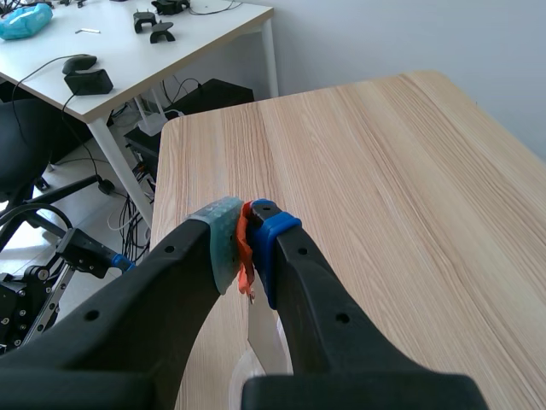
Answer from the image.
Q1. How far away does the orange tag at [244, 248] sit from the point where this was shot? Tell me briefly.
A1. The depth of the orange tag at [244, 248] is 11.7 centimeters.

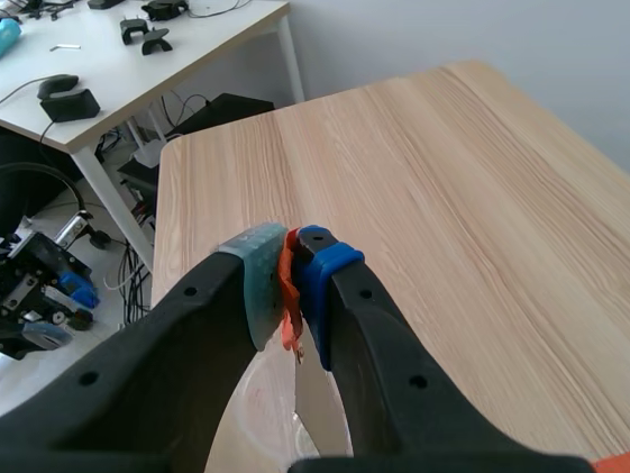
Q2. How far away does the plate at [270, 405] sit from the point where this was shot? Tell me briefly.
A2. The depth of the plate at [270, 405] is 41.2 centimeters.

